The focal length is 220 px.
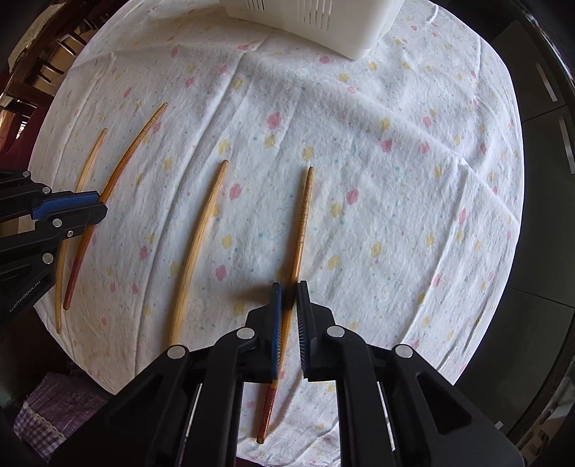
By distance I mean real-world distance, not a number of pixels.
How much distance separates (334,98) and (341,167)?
46mm

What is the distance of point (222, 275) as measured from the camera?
13.0cm

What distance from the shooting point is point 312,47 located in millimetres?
119

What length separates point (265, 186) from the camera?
0.413 ft

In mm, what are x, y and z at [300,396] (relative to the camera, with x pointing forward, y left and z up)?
(132, -11, -117)

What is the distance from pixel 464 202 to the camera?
0.121m

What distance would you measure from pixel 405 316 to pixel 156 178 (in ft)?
0.631

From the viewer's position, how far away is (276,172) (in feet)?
0.411

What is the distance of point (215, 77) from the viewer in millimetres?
120

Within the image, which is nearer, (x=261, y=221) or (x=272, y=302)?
(x=272, y=302)

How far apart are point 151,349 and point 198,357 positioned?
0.374 feet

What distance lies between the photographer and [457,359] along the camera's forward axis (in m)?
0.127

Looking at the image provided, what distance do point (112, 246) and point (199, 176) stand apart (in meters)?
0.092

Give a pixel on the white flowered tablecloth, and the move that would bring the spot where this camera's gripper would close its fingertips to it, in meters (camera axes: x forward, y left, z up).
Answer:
(395, 179), offset (-0.006, -0.067, 0.073)

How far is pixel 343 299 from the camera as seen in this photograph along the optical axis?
0.128 metres

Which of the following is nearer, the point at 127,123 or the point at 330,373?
the point at 330,373

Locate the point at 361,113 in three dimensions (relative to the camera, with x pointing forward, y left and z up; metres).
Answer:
(0.118, -0.048, 0.078)

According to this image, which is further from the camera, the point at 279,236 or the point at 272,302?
the point at 279,236
